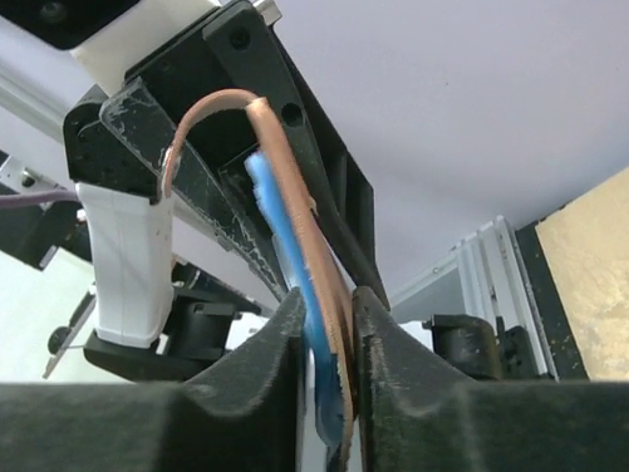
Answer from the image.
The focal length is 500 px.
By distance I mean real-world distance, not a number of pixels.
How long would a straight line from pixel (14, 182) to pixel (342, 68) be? 0.834 meters
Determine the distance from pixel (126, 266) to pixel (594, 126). 0.559 meters
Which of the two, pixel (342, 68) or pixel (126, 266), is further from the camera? pixel (342, 68)
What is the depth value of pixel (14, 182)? 1.072 meters
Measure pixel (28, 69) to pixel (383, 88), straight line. 0.446 meters
